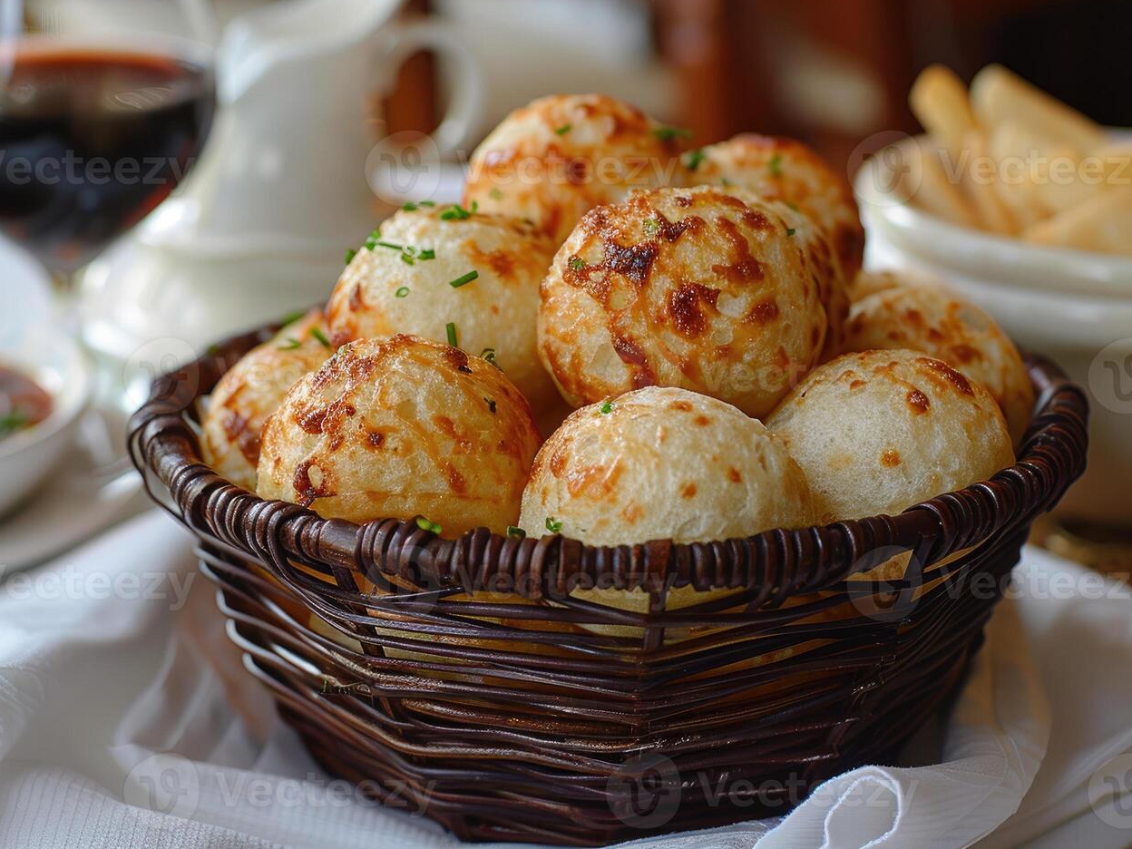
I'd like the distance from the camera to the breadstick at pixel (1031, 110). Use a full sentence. Relative to the camera, the breadstick at pixel (1031, 110) sits at a depth of 55.2 cm.
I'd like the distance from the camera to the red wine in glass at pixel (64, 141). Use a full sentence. Relative to the camera, the red wine in glass at pixel (64, 141) sits at a depth of 55.7 cm.
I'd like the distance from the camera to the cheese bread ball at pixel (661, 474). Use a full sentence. Relative to the camera, the cheese bread ball at pixel (661, 474) sits at a depth of 37.4 cm.
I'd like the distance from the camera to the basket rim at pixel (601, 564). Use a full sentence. Relative to the camera, the basket rim at pixel (601, 564) sits at a depth of 36.4 cm.
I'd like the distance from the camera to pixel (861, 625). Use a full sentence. Relative to the camera, pixel (861, 625) sits at a depth of 38.3 cm.
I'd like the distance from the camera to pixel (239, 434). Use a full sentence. Relative to the camera, pixel (239, 434) sits at a depth of 42.1 cm.
